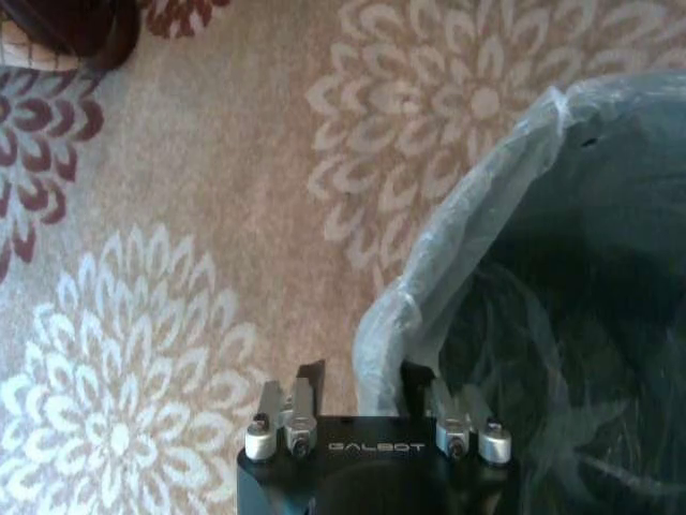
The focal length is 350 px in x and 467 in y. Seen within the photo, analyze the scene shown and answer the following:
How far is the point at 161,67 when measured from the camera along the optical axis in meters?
0.495

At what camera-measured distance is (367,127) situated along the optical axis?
16.83 inches

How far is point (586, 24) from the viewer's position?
386mm

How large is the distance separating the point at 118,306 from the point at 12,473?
22.7cm

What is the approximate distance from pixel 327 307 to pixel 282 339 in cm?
6.1

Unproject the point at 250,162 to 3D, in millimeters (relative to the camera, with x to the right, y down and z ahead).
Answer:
(-125, -92, 438)

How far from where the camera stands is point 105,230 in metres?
0.480

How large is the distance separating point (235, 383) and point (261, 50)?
31.9 cm

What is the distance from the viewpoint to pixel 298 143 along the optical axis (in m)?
0.426

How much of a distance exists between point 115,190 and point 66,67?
0.175 meters

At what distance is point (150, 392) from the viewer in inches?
17.37

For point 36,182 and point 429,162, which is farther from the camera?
point 36,182

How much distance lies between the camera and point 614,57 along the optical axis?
37.2 cm

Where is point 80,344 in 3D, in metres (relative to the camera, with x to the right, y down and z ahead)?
(-0.370, 0.088, 0.473)

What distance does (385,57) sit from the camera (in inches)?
16.93

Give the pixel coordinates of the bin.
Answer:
(535, 323)

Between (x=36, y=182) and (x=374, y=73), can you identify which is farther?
(x=36, y=182)
